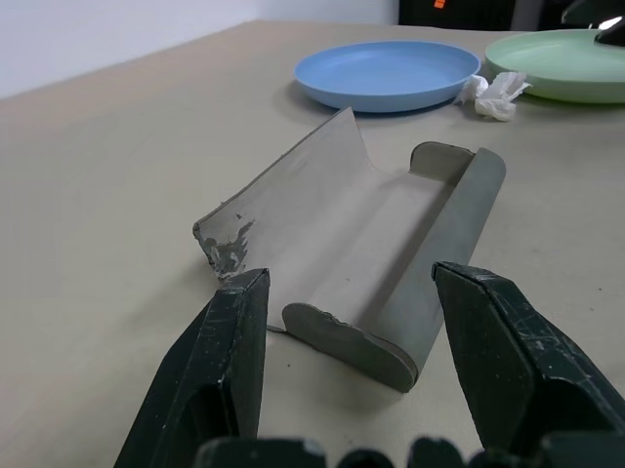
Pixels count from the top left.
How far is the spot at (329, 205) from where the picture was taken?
21.5 centimetres

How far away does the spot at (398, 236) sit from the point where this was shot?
20.7 centimetres

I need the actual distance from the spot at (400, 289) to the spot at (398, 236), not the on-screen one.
6.9 centimetres

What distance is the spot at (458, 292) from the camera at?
9.1 centimetres

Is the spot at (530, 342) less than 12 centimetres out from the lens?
Yep

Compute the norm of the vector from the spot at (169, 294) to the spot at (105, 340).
3.6 centimetres

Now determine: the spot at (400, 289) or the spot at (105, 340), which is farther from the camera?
The spot at (105, 340)

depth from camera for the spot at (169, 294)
19.7 centimetres

